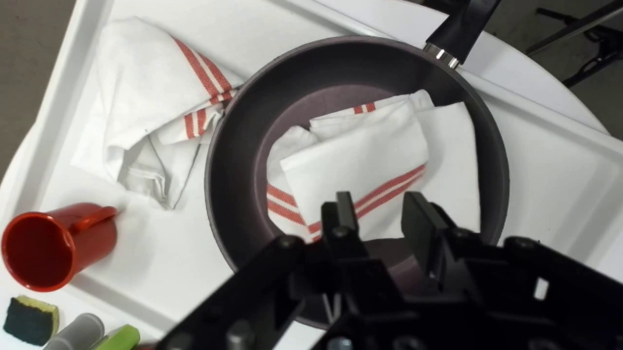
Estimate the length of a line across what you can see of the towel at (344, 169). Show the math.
True size ≈ 22.3 cm
Edges: (267, 176), (476, 158)
Size in pixels = √((476 - 267)² + (176 - 158)²) = 210 px
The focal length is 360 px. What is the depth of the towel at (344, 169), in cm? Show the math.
Depth = focal length · true size / size in pixels = 360 · 22.3 / 210 = 38.2 cm
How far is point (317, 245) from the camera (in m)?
0.130
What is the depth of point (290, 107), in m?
0.399
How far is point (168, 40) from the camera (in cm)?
39.1
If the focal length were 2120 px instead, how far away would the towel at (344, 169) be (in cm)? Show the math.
Depth = focal length · true size / size in pixels = 2120 · 22.3 / 210 = 225.1 cm
